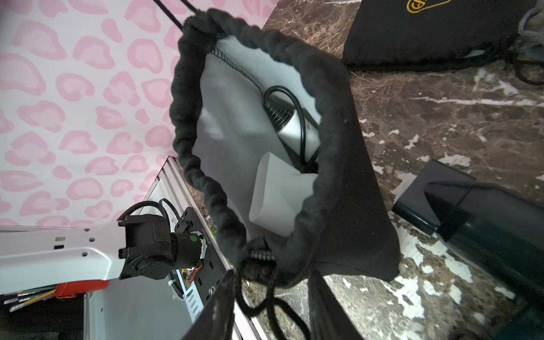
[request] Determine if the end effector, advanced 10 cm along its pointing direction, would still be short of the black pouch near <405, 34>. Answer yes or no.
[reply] Yes.
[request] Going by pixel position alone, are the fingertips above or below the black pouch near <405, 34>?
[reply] Below.
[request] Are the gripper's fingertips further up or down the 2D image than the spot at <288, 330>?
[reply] Up.
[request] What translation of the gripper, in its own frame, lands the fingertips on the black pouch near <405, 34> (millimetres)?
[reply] Right by 191 mm; up by 129 mm; forward by 264 mm.
